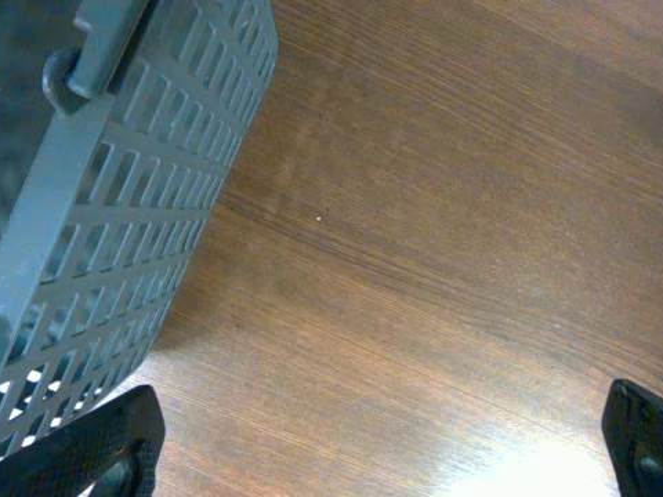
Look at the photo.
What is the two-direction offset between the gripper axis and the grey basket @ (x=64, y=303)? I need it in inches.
Shift 6.0 in left and 1.7 in down.
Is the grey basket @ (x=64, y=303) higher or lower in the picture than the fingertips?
In the picture, the grey basket @ (x=64, y=303) appears higher than the fingertips.
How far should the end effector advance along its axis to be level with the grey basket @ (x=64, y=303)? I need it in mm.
About 106 mm, forward only.
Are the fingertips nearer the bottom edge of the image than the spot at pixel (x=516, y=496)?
No.
